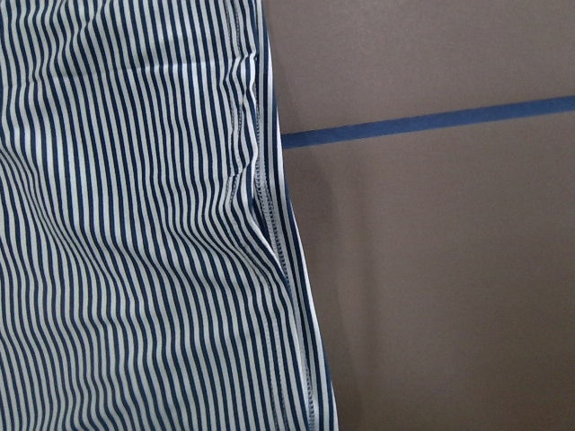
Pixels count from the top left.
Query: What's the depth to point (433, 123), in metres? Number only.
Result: 0.269
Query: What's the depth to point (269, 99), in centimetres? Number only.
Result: 26.5
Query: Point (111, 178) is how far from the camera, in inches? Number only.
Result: 10.9
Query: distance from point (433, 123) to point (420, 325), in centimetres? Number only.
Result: 13.1
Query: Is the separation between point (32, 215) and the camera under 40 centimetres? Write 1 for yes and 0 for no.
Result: 1
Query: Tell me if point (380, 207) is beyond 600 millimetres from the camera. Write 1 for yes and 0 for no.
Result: 0
